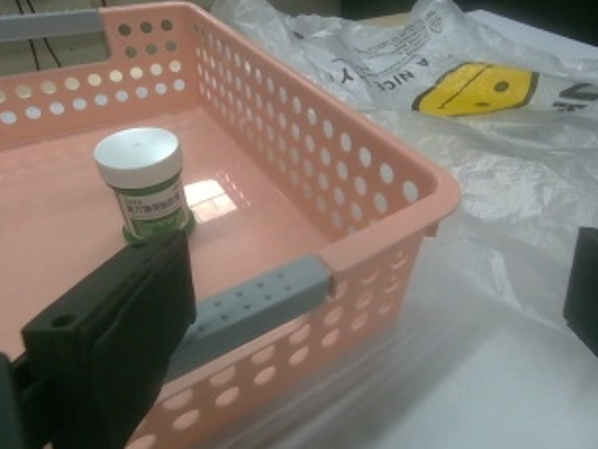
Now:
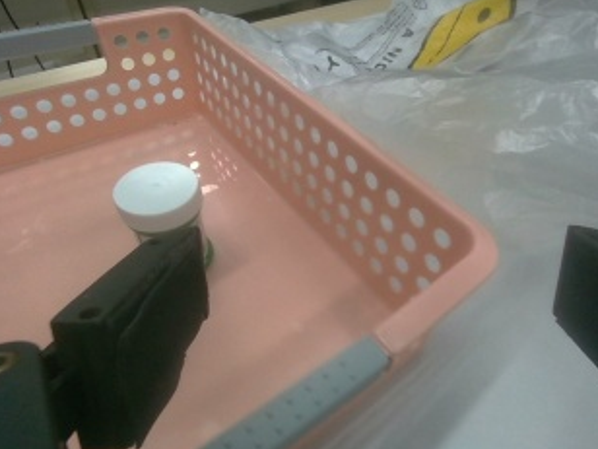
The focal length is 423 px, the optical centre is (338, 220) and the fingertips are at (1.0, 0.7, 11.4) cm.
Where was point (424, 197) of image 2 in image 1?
[393, 150]
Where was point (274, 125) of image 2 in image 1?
[262, 103]
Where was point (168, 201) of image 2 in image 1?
[147, 157]
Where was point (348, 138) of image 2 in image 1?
[325, 103]
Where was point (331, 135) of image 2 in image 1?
[310, 101]
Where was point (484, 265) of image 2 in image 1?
[444, 204]
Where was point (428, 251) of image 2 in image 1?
[397, 207]
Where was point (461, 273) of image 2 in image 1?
[419, 210]
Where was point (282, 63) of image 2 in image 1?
[299, 61]
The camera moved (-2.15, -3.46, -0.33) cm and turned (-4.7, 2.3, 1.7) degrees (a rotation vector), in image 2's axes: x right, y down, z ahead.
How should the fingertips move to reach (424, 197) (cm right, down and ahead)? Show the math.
Match in image 1: (393, 150)
Lens distortion: small
Corrected for the turn = (393, 150) rotated by (4.7, -2.3, -1.7) degrees = (374, 113)
Disparity in y = 113 - 197 = -84 px
Pixels from centre = 113 - 220 = -107 px
Depth = (focal length * move down - pixels from centre * move ahead) / disparity = (423 * (-3.46) - (-107) * (-0.33)) / (-84) = (-1463.58 - 35.31) / (-84) = -1498.89 / (-84) = 17.8 cm
Right of the camera = (x - centre x) * depth / focal length = (424 - 338) * 17.8 / 423 = 3.6 cm
Down from the camera = (y - centre y) * depth / focal length = (197 - 220) * 17.8 / 423 = -1.0 cm
From the fingertips = (right, down, depth) - fingertips = (3.6, -1.0, 17.8) - (1.0, 0.7, 11.4) = (2.6, -1.7, 6.4) cm
Between the fingers? no
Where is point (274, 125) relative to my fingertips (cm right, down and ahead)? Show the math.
Match in image 1: (262, 103)
Lens distortion: small
Corrected for the turn = (262, 103) rotated by (4.7, -2.3, -1.7) degrees = (238, 66)
Disparity in y = 66 - 125 = -59 px
Pixels from centre = 66 - 220 = -154 px
Depth = (focal length * move down - pixels from centre * move ahead) / disparity = (423 * (-3.46) - (-154) * (-0.33)) / (-59) = (-1463.58 - 50.82) / (-59) = -1514.4 / (-59) = 25.7 cm
Right of the camera = (x - centre x) * depth / focal length = (274 - 338) * 25.7 / 423 = -3.9 cm
Down from the camera = (y - centre y) * depth / focal length = (125 - 220) * 25.7 / 423 = -5.8 cm
From the fingertips = (right, down, depth) - fingertips = (-3.9, -5.8, 25.7) - (1.0, 0.7, 11.4) = (-4.9, -6.5, 14.3) cm
Between the fingers? no
